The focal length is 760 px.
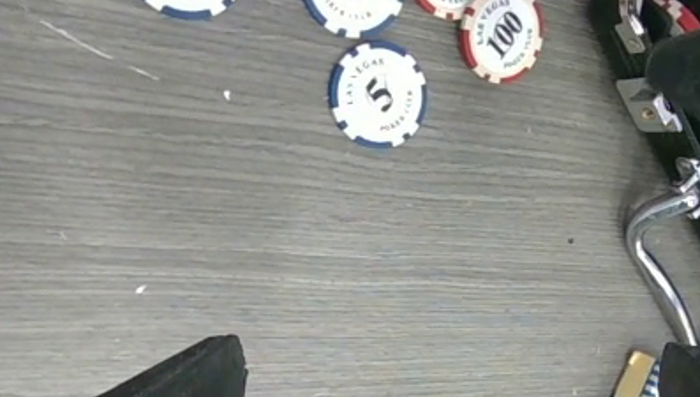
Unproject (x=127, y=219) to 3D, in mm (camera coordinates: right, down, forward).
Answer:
(-73, 8, 268)

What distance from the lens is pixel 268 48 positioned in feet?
0.920

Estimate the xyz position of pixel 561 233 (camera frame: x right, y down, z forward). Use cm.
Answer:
(9.6, 1.6, 33.9)

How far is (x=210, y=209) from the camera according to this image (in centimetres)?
27.8

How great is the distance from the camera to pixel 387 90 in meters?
0.296

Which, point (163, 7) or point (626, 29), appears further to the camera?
point (626, 29)

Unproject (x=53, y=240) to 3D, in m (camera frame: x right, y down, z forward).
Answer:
(-0.094, 0.014, 0.260)

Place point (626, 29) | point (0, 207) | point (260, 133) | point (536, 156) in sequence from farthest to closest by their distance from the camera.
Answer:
point (536, 156), point (626, 29), point (260, 133), point (0, 207)

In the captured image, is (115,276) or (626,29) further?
(626,29)

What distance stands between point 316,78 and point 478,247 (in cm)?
9.9

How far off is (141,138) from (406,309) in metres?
0.121

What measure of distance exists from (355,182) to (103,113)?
91mm

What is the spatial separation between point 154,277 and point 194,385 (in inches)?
6.11

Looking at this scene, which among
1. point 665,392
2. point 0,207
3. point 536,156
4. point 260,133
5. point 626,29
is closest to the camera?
point 665,392

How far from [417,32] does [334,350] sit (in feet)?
0.421

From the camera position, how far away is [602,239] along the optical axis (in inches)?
13.70

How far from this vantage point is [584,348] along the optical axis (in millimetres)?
351

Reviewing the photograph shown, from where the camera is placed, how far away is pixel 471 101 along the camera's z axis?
314mm

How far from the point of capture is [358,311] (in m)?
0.303

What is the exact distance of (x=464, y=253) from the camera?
1.050 ft

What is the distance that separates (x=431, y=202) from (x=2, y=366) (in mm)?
162

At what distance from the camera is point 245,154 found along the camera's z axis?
0.281 m

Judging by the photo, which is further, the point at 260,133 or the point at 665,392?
the point at 260,133
